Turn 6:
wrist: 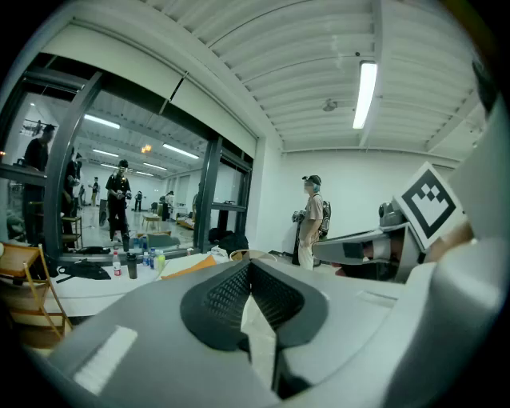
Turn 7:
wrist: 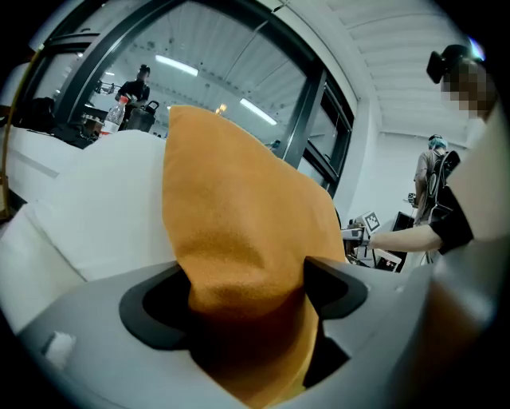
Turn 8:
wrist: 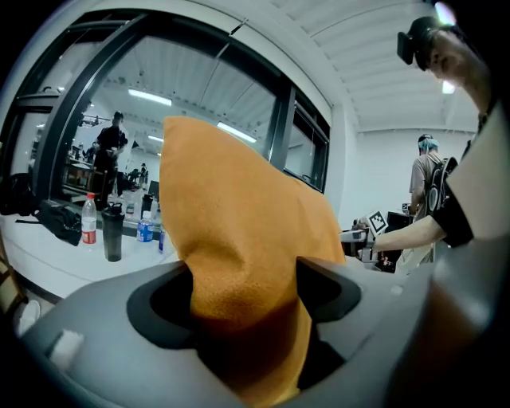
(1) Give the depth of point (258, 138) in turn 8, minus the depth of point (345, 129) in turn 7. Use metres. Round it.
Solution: 2.3 m
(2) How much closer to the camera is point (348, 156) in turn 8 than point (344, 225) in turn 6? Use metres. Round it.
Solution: 0.9 m
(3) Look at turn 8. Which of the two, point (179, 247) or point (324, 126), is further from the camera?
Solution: Point (324, 126)
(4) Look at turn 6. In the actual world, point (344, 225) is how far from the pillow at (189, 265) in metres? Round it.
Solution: Roughly 2.8 m
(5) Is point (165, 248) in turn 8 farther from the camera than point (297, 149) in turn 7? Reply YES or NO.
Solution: NO
